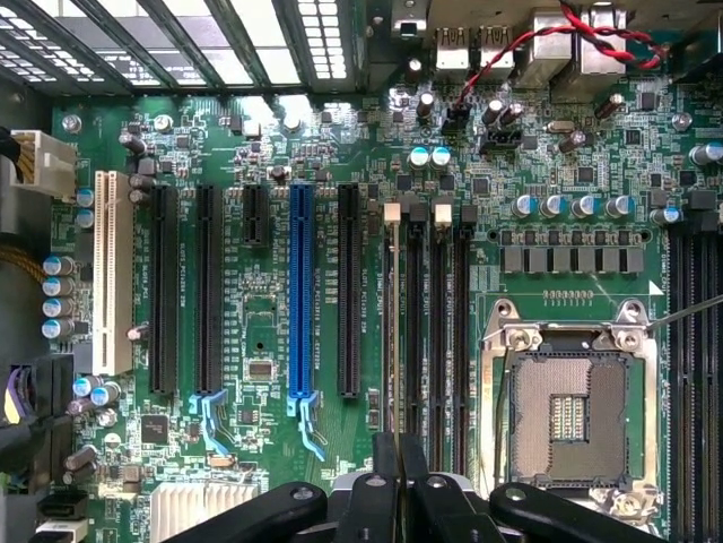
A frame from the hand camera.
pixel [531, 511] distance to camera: 8.6 centimetres
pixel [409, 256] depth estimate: 19.4 centimetres
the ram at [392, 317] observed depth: 19.4 centimetres
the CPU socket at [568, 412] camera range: 19.2 centimetres
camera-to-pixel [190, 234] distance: 19.8 centimetres
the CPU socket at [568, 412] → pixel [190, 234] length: 18.4 centimetres
